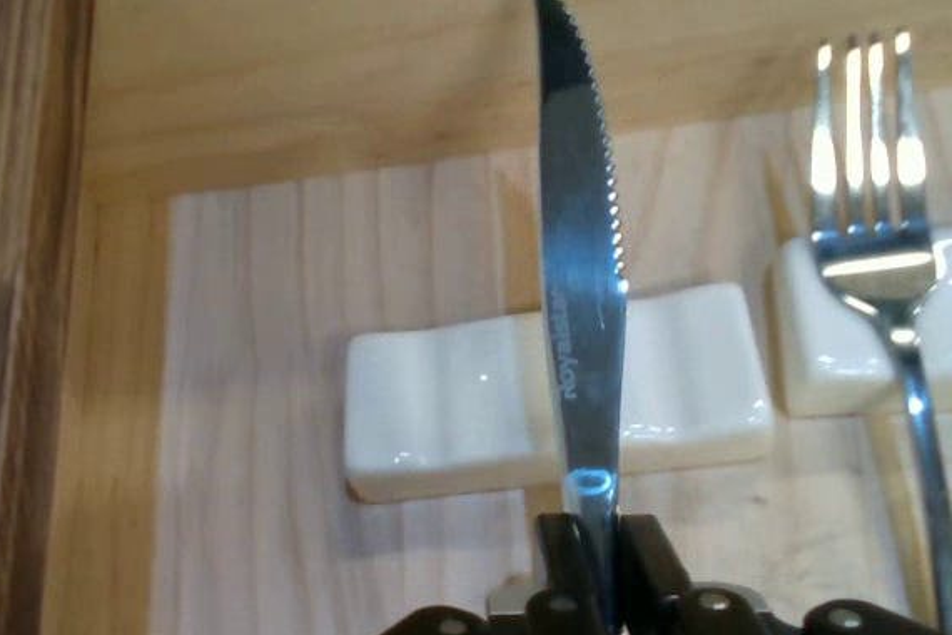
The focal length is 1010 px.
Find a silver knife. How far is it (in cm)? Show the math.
Pixel: (577, 281)
Edge pixels: (545, 317), (625, 313)
Size in the image = sqrt((625 - 545)^2 + (317 - 313)^2) = 80 px
Physical size ≈ 1.4 cm
Distance = focal length * physical size / size in the image = 1010 * 1.4 / 80 = 17.7 cm
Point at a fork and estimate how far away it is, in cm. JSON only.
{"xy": [872, 182], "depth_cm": 24.7}
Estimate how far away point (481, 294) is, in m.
0.289
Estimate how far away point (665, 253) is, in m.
0.281
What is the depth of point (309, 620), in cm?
26.7
